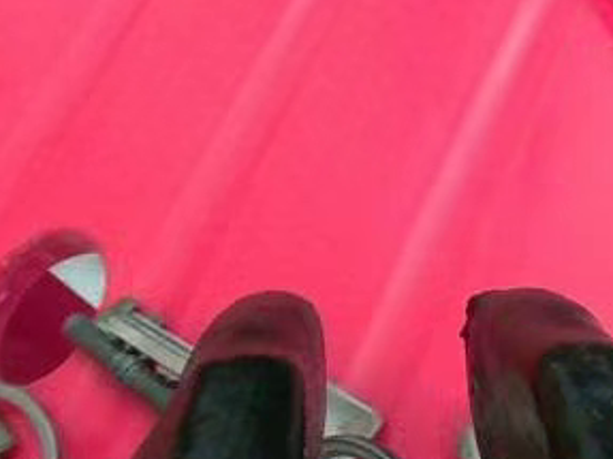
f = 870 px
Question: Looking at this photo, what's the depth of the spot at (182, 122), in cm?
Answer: About 18.3 cm.

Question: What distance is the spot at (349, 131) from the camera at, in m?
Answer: About 0.169 m.

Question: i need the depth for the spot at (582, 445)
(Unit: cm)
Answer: About 6.2 cm.

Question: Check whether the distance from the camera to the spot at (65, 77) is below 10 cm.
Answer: No.

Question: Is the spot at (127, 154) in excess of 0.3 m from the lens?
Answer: No.

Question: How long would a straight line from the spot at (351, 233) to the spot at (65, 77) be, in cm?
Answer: About 8.4 cm.

